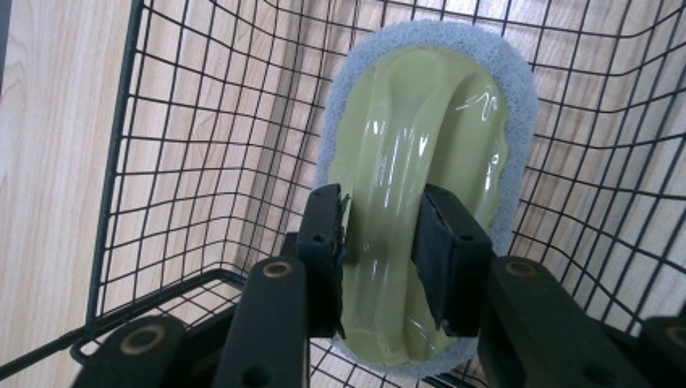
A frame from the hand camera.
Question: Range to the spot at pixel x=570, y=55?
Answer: 13.0 cm

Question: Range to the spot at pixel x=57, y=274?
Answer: 25.3 cm

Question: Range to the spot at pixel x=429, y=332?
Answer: 9.8 cm

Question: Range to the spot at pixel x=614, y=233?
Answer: 13.5 cm

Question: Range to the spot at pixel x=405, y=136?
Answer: 8.8 cm

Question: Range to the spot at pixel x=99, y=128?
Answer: 22.3 cm

